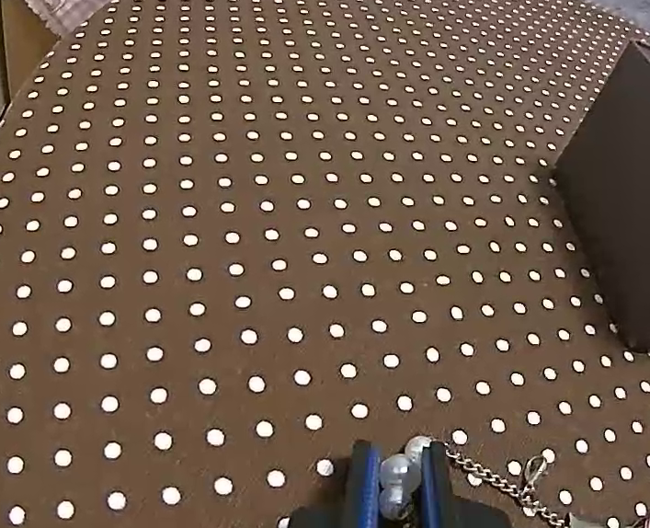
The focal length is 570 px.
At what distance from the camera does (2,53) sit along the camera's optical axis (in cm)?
102.7

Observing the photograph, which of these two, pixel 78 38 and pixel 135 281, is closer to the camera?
pixel 135 281

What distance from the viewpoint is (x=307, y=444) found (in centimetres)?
12.4

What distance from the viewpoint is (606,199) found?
183mm

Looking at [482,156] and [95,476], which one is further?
[482,156]

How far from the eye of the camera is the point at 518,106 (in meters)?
0.251

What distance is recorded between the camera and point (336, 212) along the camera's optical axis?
175mm

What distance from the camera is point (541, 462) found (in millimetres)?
131

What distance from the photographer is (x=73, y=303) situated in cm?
13.5

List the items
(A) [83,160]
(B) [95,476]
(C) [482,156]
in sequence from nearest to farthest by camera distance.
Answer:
(B) [95,476] < (A) [83,160] < (C) [482,156]

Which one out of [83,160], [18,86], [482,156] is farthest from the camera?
[18,86]

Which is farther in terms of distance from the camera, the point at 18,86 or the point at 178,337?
the point at 18,86

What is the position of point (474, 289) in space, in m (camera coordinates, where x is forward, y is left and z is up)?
(0.166, -0.045, -0.007)

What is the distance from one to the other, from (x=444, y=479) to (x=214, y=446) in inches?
2.01

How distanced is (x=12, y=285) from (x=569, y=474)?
0.506 ft

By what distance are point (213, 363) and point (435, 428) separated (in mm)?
56

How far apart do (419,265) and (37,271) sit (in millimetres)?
109

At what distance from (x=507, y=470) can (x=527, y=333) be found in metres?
0.046

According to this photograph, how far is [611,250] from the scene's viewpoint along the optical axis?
6.97 inches

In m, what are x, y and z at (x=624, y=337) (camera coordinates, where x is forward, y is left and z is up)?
(0.166, -0.097, -0.023)

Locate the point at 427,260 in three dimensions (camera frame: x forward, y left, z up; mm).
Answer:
(169, -31, 1)

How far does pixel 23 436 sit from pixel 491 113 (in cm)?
21.8

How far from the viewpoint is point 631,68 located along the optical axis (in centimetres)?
17.2
